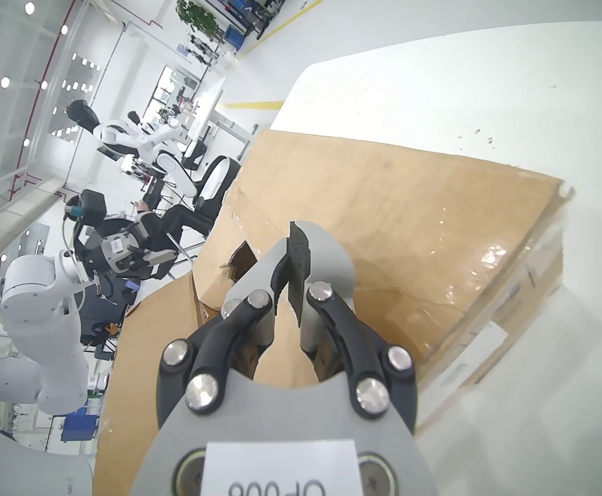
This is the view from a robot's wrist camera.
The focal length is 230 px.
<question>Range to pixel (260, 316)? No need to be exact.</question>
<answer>approximately 8 centimeters</answer>
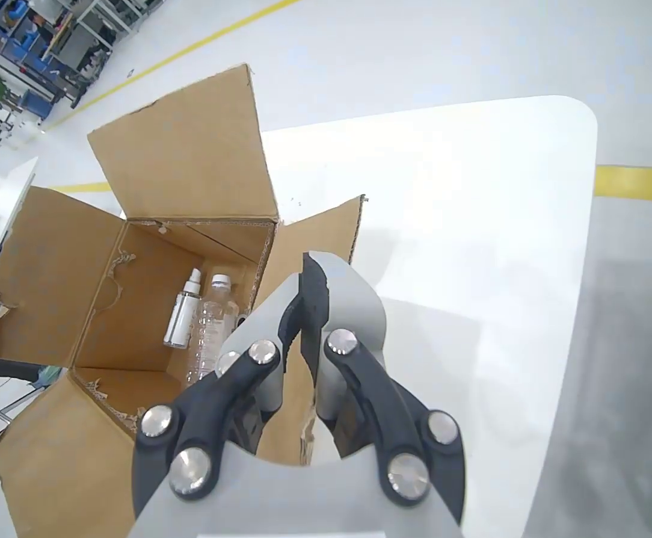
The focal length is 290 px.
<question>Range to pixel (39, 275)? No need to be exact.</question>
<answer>approximately 34 centimeters</answer>
